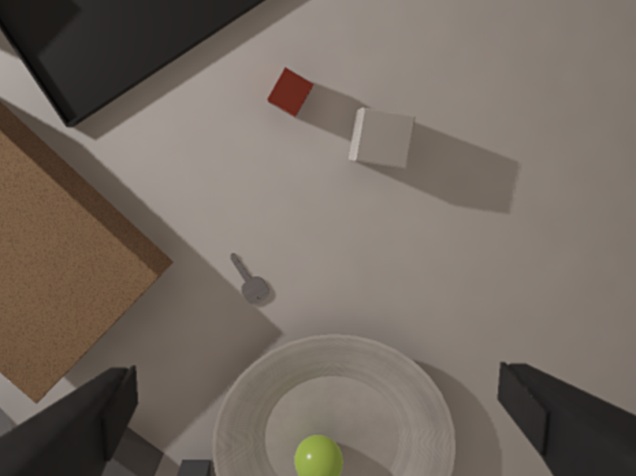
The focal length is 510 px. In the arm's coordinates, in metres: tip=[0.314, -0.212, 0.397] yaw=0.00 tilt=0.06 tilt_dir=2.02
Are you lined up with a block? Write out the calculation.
Block: at (382, 137)
Where the gripper would land: (300, 214)
Gap right in the picture: about 0.063 m
Gap up in the picture: about 0.066 m
Picture right, in the arm's axes = (cos(yaw), sin(yaw)) = (cos(0.00), sin(0.00)) = (1.000, 0.000)
Picture up, in the arm's axes = (-sin(yaw), cos(yaw)) = (0.000, 1.000)
Move = gap right * picture right + gap up * picture up = 0.063 * (1.000, 0.000) + 0.066 * (0.000, 1.000) = (0.063, 0.066) m
New position = tip + move = (0.314, -0.212) + (0.063, 0.066) = (0.377, -0.146) m
Distance to move = sqrt(0.063^2 + 0.066^2) = 0.091 m
Lined up (within 0.02 m)? 0.091 >= 0.02, so no
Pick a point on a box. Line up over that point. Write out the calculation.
Box: at (2, 240)
Where the gripper would land: (300, 214)
Gap right in the picture: about -0.236 m
Gap up in the picture: about -0.012 m
Picture right, in the arm's axes = (cos(yaw), sin(yaw)) = (cos(0.00), sin(0.00)) = (1.000, 0.000)
Picture up, in the arm's axes = (-sin(yaw), cos(yaw)) = (0.000, 1.000)
Move = gap right * picture right + gap up * picture up = -0.236 * (1.000, 0.000) + (-0.012) * (0.000, 1.000) = (-0.236, -0.012) m
New position = tip + move = (0.314, -0.212) + (-0.236, -0.012) = (0.078, -0.224) m
Distance to move = sqrt((-0.236)^2 + (-0.012)^2) = 0.236 m
Lined up before moving (within 0.02 m)? 0.236 >= 0.02, so no
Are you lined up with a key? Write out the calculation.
Key: at (250, 283)
Where the gripper would land: (300, 214)
Gap right in the picture: about -0.044 m
Gap up in the picture: about -0.062 m
Picture right, in the arm's axes = (cos(yaw), sin(yaw)) = (cos(0.00), sin(0.00)) = (1.000, 0.000)
Picture up, in the arm's axes = (-sin(yaw), cos(yaw)) = (0.000, 1.000)
Move = gap right * picture right + gap up * picture up = -0.044 * (1.000, 0.000) + (-0.062) * (0.000, 1.000) = (-0.044, -0.062) m
New position = tip + move = (0.314, -0.212) + (-0.044, -0.062) = (0.270, -0.274) m
Distance to move = sqrt((-0.044)^2 + (-0.062)^2) = 0.076 m
Lined up (within 0.02 m)? 0.076 >= 0.02, so no
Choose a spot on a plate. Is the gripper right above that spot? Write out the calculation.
Plate: at (348, 409)
Where the gripper would land: (300, 214)
Gap right in the picture: about 0.043 m
Gap up in the picture: about -0.182 m
Picture right, in the arm's axes = (cos(yaw), sin(yaw)) = (cos(0.00), sin(0.00)) = (1.000, 0.000)
Picture up, in the arm's axes = (-sin(yaw), cos(yaw)) = (0.000, 1.000)
Move = gap right * picture right + gap up * picture up = 0.043 * (1.000, 0.000) + (-0.182) * (0.000, 1.000) = (0.043, -0.182) m
New position = tip + move = (0.314, -0.212) + (0.043, -0.182) = (0.357, -0.394) m
Distance to move = sqrt(0.043^2 + (-0.182)^2) = 0.187 m
Lined up (within 0.02 m)? 0.187 >= 0.02, so no
